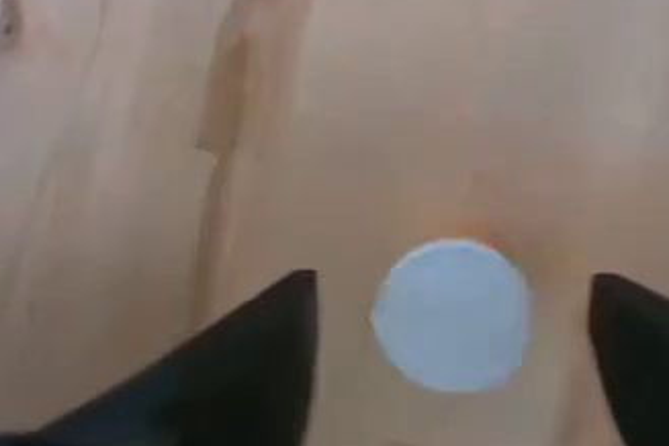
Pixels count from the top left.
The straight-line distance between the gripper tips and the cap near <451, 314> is 0.6 centimetres.
